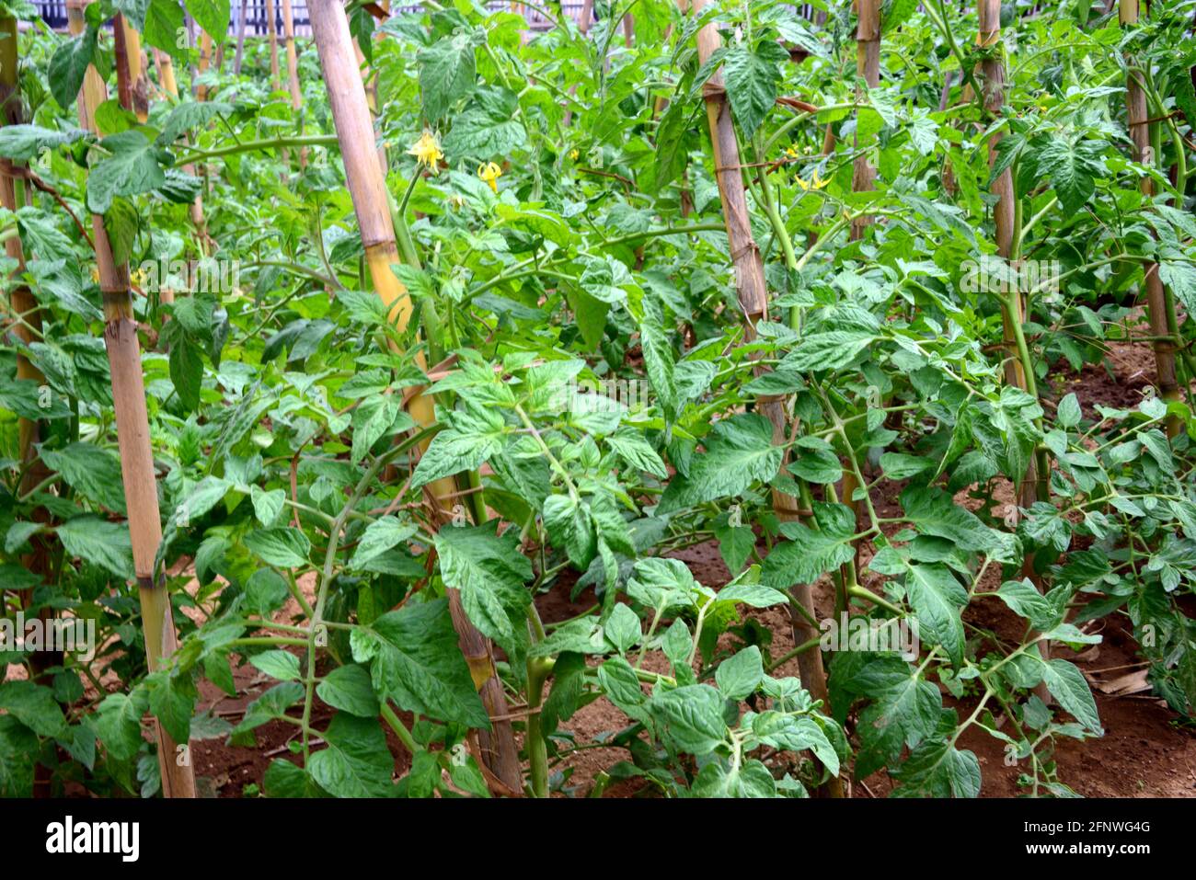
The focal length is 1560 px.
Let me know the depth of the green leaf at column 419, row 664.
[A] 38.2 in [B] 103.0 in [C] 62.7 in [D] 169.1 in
[A] 38.2 in
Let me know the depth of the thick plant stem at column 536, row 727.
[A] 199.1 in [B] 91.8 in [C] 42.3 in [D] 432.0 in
[C] 42.3 in
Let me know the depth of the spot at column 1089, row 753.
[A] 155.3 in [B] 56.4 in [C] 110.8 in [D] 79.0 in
[B] 56.4 in
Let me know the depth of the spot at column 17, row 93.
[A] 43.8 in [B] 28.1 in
[A] 43.8 in
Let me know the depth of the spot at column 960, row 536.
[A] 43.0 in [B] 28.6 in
[A] 43.0 in
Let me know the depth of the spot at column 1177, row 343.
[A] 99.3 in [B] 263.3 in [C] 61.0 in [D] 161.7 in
[C] 61.0 in
